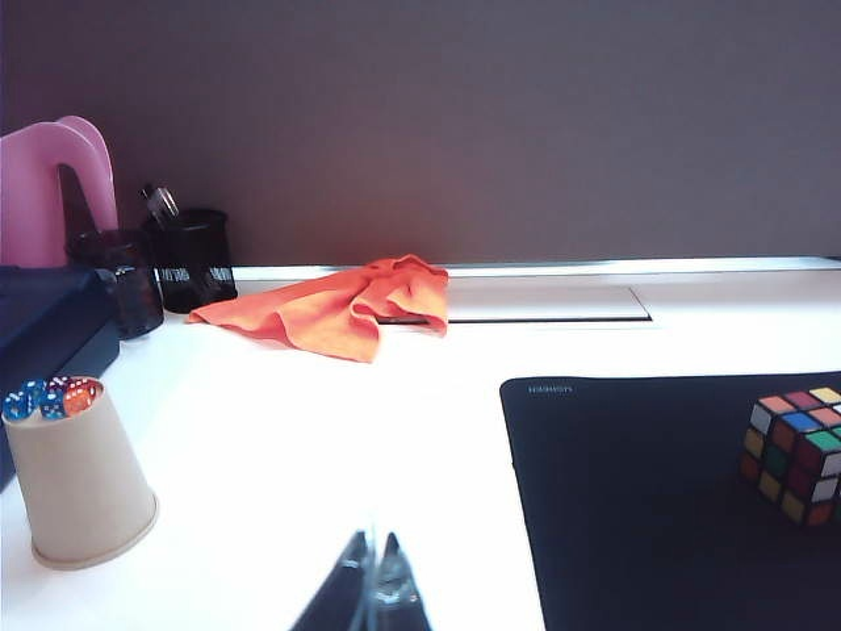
axial distance tip to the cube at (790, 459): 21.0 centimeters
fingertip-to-cube at (790, 459) lateral offset: right 22.2 centimeters
